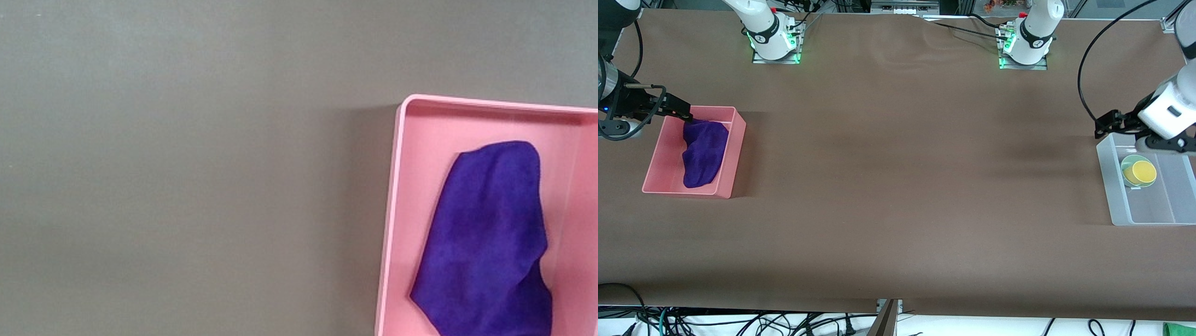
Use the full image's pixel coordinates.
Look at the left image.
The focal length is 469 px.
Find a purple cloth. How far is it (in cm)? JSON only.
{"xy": [490, 248], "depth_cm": 56.3}
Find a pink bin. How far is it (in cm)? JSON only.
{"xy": [589, 242], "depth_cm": 52.4}
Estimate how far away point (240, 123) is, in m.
0.546
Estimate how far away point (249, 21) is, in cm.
52.0
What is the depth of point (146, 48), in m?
0.526
